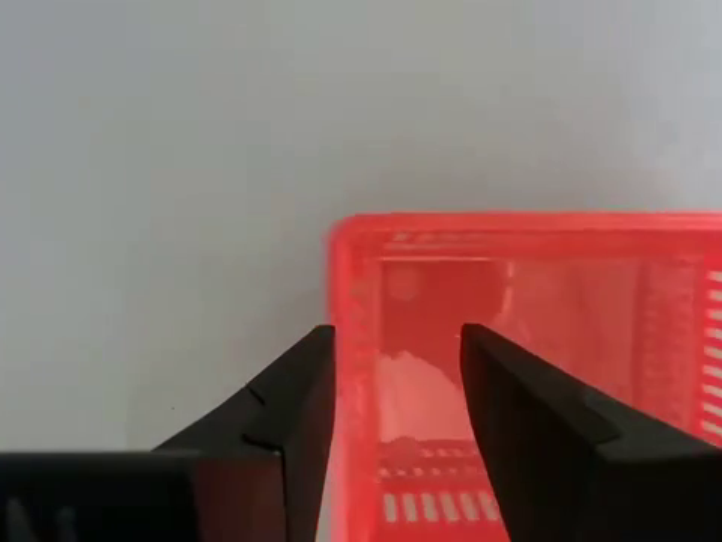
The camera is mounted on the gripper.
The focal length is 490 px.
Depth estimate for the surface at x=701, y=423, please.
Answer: 7.0 inches
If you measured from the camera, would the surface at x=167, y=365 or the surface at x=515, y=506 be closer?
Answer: the surface at x=515, y=506
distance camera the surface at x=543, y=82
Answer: 6.9 inches
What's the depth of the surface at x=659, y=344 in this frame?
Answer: 7.1 inches
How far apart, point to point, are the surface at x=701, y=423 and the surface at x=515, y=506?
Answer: 5.5 inches
